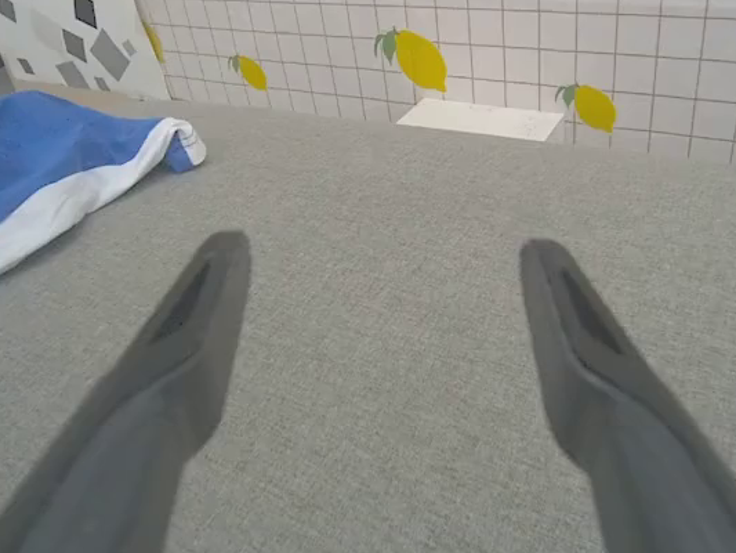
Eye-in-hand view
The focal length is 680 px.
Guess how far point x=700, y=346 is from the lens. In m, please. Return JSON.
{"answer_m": 0.252}
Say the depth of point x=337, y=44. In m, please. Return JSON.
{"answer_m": 1.037}
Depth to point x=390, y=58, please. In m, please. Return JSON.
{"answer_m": 1.003}
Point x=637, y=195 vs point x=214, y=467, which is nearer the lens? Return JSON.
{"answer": "point x=214, y=467"}
